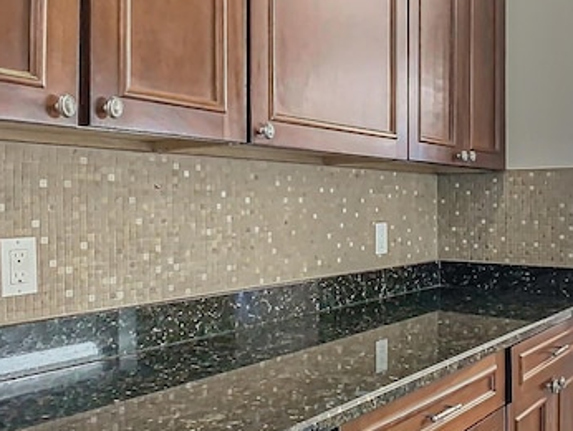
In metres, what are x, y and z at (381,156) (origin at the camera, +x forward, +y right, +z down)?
(1.76, 0.27, -0.17)

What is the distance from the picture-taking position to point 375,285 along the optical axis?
225cm

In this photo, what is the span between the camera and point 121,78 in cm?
116

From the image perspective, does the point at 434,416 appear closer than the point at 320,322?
Yes

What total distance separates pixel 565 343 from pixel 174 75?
154 cm

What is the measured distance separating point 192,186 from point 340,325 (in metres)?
0.57

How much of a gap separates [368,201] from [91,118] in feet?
4.27

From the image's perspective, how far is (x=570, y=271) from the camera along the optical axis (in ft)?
7.31

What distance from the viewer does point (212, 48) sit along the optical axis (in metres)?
1.31

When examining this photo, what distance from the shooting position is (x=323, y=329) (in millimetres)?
1761

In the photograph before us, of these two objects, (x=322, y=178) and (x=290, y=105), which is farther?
(x=322, y=178)

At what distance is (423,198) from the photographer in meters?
2.53

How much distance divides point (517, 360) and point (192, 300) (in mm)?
900

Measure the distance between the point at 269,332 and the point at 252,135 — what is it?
597 millimetres

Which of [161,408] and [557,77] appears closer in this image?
[161,408]

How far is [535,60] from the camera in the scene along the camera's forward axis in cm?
231

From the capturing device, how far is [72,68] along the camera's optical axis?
1.10 meters

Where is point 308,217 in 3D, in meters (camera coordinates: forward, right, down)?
(2.01, 0.08, 0.01)

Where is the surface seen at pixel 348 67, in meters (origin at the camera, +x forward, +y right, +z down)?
(1.65, 0.17, -0.39)

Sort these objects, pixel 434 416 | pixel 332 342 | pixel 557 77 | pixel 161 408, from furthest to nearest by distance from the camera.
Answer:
1. pixel 557 77
2. pixel 332 342
3. pixel 434 416
4. pixel 161 408

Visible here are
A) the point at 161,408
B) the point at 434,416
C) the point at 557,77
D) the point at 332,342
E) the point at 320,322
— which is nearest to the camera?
the point at 161,408

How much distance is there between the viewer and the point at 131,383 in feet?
4.16

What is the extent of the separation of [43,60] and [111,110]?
13 cm
